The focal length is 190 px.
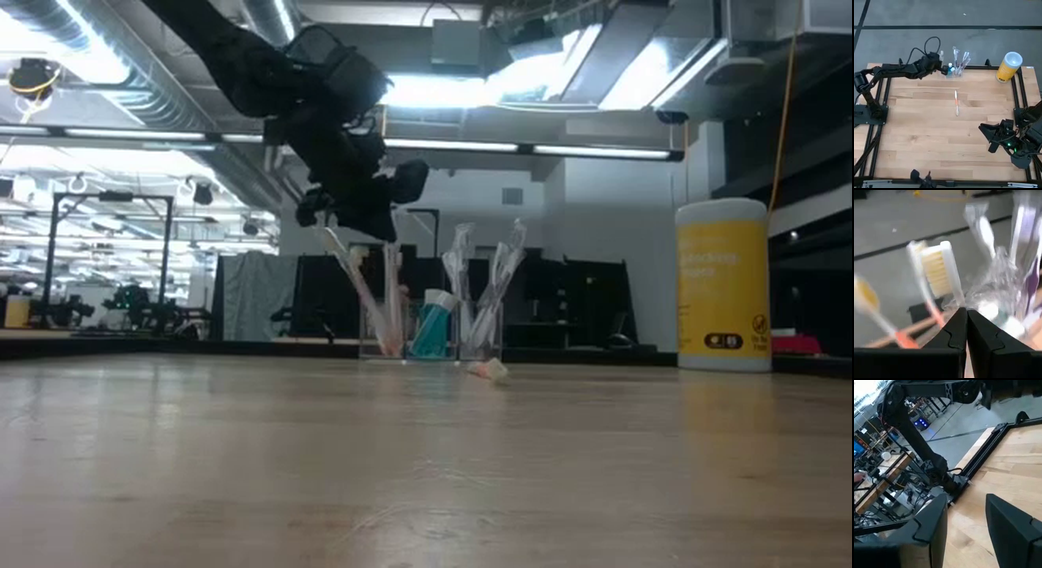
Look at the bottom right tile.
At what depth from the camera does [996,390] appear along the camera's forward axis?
1.415 feet

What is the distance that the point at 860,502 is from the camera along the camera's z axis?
188.0 cm

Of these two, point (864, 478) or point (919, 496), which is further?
point (919, 496)

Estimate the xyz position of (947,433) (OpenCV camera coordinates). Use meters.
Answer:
(-0.020, -1.021, 4.821)

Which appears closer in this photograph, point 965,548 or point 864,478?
point 965,548

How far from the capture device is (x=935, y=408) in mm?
6158

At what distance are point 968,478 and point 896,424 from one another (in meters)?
0.333

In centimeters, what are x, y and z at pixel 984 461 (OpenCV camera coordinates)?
(15.1, -5.2, 78.1)

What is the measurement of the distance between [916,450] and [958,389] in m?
0.263

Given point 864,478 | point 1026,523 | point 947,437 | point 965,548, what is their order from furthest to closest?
point 947,437, point 864,478, point 965,548, point 1026,523

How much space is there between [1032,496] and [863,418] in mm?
5484

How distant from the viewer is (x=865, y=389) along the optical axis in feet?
16.430

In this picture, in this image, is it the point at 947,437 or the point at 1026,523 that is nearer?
the point at 1026,523

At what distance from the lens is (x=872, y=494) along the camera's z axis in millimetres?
1796

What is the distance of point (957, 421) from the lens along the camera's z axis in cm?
491.1

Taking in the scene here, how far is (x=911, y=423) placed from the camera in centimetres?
59.9

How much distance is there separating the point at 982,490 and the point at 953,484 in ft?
0.410

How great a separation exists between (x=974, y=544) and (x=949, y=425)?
4.850m

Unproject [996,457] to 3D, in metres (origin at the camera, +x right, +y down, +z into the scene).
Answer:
(0.187, -0.063, 0.741)

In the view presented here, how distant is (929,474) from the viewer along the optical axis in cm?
69.0

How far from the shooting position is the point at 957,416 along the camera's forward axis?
5.170 meters

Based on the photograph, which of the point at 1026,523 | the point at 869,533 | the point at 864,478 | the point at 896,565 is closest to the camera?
the point at 896,565

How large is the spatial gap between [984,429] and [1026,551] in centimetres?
350.3
